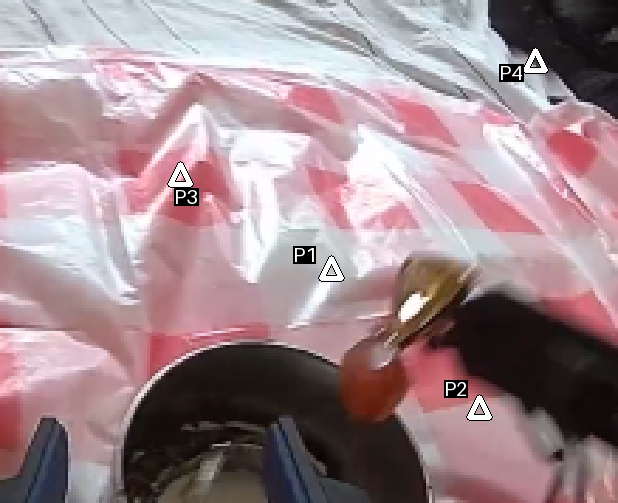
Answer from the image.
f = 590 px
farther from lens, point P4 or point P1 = point P4
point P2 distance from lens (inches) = 10.1
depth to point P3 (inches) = 11.4
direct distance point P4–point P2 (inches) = 25.6
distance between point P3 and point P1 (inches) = 3.4
